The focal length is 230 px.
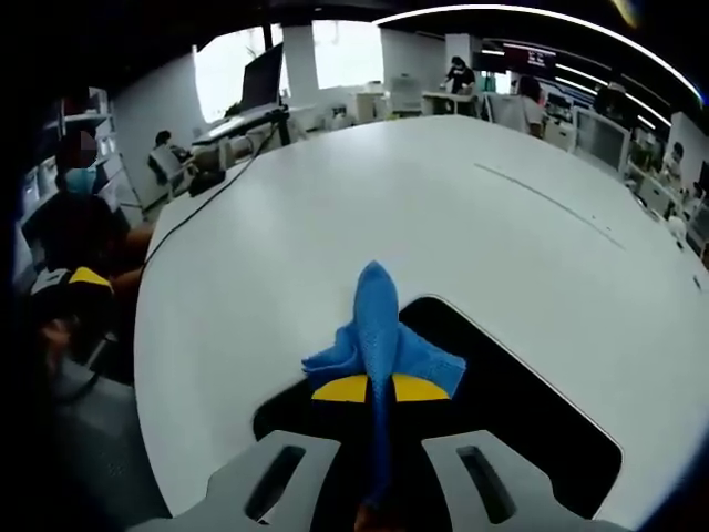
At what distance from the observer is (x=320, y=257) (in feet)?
0.700

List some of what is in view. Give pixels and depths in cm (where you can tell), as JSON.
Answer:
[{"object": "blue cleaning cloth", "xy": [380, 333], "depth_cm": 11.6}, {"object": "white table", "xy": [332, 211], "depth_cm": 27.1}, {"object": "dark mirror", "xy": [521, 416]}]

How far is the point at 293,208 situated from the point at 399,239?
150 mm

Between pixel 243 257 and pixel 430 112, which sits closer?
pixel 243 257

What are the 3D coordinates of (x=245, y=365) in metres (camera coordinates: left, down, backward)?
(0.087, 0.067, -0.142)

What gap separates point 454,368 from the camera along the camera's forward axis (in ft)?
0.361

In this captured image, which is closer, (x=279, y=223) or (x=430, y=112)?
(x=279, y=223)

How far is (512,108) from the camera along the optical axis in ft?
4.010

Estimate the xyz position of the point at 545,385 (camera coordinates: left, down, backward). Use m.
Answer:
(-0.114, 0.073, -0.105)

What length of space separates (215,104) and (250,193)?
4432 millimetres

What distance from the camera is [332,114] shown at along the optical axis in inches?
157.37

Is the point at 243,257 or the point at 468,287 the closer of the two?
the point at 468,287

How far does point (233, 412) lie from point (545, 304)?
0.822 feet

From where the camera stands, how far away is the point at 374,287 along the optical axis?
0.427 feet

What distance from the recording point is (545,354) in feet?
0.413

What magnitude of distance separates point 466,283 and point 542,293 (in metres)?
0.073

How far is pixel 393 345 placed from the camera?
0.115 metres

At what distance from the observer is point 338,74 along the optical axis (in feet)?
11.462
